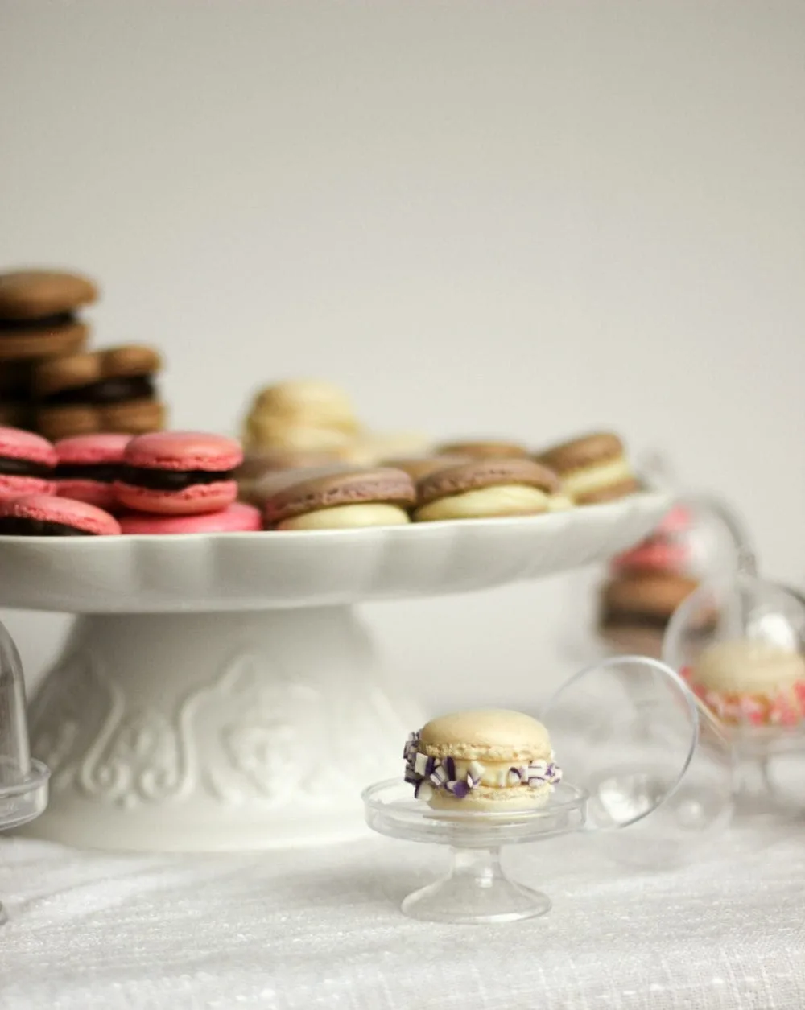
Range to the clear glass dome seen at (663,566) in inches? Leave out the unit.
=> 36.0
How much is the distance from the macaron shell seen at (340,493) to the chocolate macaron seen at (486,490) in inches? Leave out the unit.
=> 2.0
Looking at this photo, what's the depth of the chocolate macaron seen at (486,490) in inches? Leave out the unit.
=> 28.3
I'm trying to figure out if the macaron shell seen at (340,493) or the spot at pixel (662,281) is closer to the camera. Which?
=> macaron shell seen at (340,493)
